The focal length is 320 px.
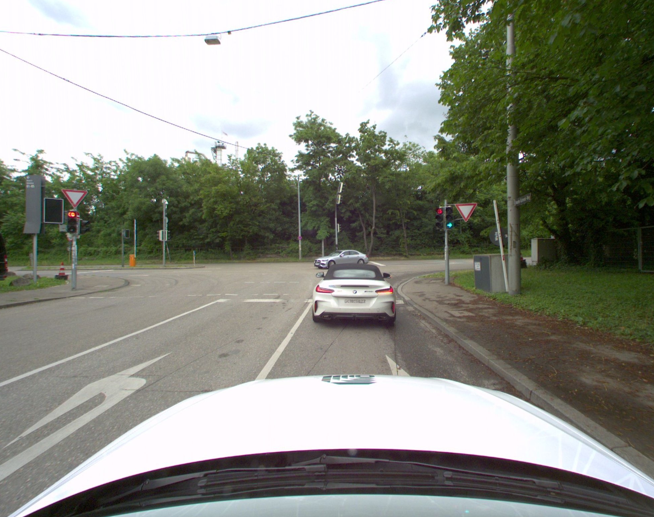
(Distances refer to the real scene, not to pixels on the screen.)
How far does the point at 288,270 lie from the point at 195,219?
21.9 meters

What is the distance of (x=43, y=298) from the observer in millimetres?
11452

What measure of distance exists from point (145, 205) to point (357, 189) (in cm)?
2382

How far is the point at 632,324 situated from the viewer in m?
5.18

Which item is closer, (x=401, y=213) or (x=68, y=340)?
(x=68, y=340)

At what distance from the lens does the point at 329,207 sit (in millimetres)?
38916

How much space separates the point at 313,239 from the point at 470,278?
28.9 metres

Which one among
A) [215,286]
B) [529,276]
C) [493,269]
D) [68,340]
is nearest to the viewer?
[68,340]

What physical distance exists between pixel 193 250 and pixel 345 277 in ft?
124

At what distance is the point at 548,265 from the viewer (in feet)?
54.4

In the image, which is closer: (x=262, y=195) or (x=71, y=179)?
(x=262, y=195)

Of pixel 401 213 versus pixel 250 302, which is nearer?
pixel 250 302

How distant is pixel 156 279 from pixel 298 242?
23021mm

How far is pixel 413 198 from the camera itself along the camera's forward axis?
142 ft

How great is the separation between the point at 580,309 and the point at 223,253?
38.2 meters

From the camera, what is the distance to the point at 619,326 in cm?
524

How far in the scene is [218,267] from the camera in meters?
31.0

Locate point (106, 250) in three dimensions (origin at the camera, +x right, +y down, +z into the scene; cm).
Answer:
(-2675, -106, 4086)

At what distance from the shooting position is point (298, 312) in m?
8.56

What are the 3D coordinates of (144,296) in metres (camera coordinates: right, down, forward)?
(-6.59, 1.35, 12.12)

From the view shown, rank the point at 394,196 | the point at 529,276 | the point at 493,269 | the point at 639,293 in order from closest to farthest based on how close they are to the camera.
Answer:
the point at 639,293, the point at 493,269, the point at 529,276, the point at 394,196

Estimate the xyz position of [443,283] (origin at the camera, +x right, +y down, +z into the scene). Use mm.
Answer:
(4867, 1039, 13304)

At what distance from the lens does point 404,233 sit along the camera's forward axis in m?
38.0
